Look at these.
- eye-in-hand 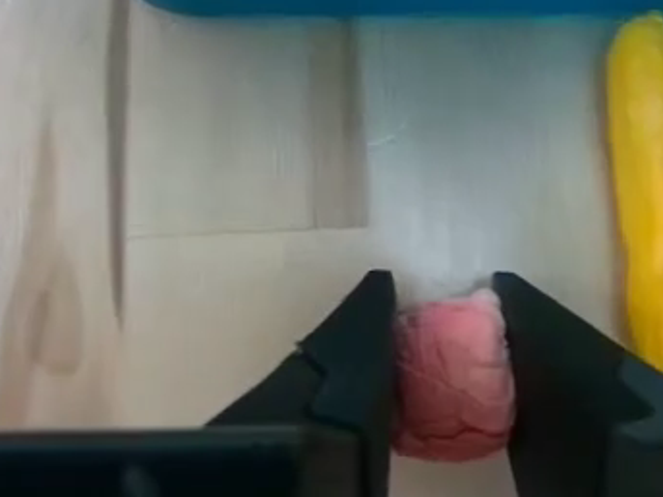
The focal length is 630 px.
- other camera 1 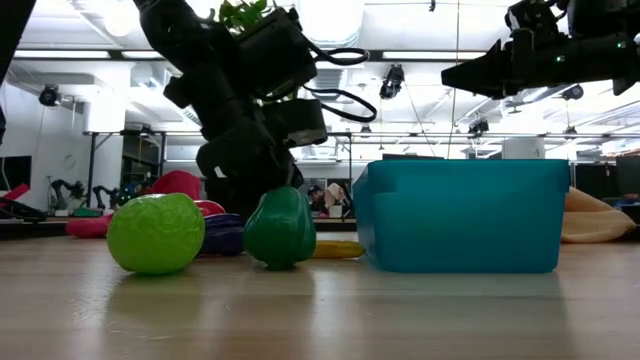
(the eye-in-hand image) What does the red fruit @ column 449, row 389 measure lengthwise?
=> 2.2 cm
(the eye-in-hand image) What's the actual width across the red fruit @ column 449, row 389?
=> 1.5 cm
